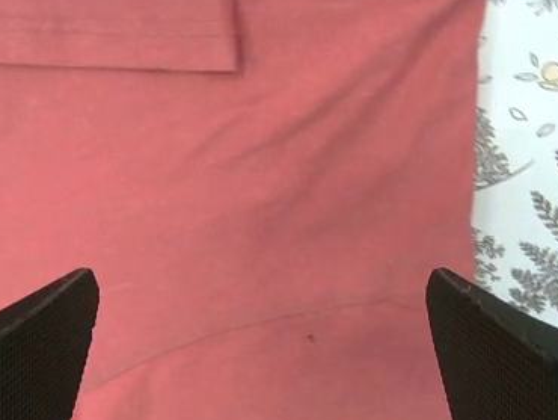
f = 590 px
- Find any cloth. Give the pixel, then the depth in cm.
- [237, 171], 25.1 cm
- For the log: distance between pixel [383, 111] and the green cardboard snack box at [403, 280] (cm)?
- I don't see the green cardboard snack box anywhere in the frame.
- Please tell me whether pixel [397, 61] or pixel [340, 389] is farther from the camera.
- It's pixel [340, 389].
